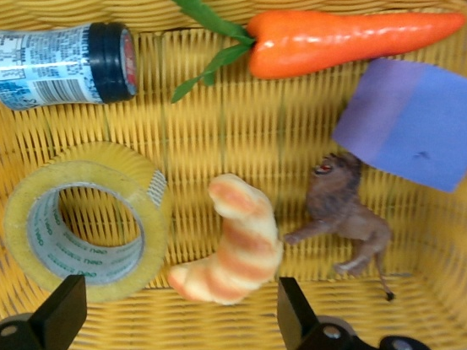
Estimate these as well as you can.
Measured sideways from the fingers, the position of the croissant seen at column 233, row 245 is 3.2 centimetres right.
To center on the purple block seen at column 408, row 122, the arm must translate right.
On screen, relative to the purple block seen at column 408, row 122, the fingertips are lower.
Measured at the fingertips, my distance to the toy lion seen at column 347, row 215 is 13.6 centimetres.
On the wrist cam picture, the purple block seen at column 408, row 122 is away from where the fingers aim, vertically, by 8.1 centimetres up.
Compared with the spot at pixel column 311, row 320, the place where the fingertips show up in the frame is higher.
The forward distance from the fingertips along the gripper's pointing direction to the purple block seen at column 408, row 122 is 2.8 centimetres.
